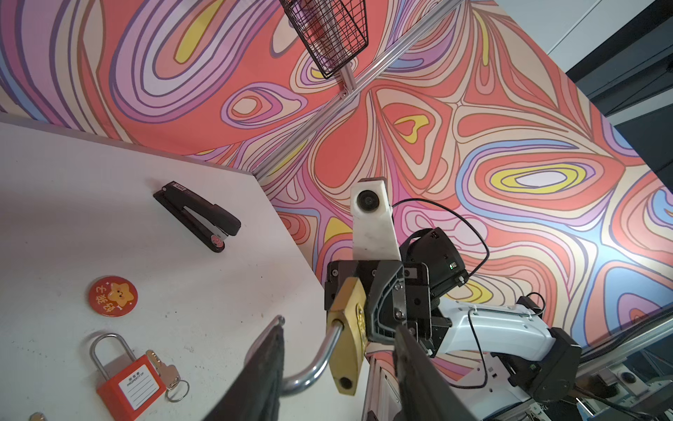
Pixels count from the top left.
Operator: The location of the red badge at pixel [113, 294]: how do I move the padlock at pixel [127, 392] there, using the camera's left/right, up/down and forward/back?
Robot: 6.1 centimetres to the left / 7.6 centimetres up / 4.8 centimetres forward
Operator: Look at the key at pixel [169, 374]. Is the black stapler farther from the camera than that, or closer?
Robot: farther
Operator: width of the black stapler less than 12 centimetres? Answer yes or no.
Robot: yes
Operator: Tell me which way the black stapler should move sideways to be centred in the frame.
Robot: right
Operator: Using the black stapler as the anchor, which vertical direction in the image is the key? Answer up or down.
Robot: down
